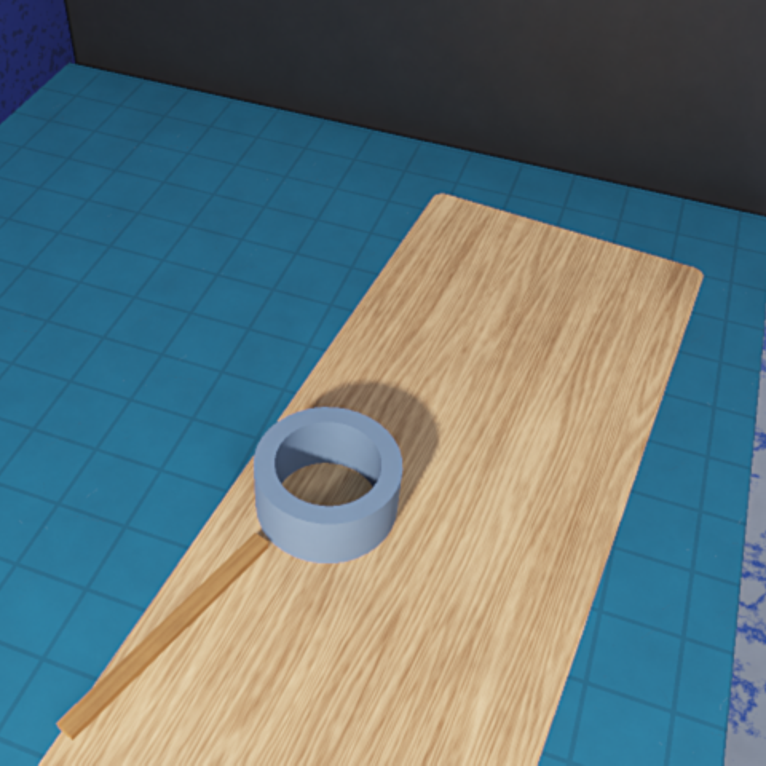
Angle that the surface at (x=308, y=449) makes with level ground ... 90 degrees
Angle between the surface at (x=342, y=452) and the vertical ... 0 degrees
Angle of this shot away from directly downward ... 43 degrees
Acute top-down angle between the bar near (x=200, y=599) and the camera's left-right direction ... 53 degrees
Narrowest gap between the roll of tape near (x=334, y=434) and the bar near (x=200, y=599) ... 0.5 cm
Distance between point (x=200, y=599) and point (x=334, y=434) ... 15.6 cm
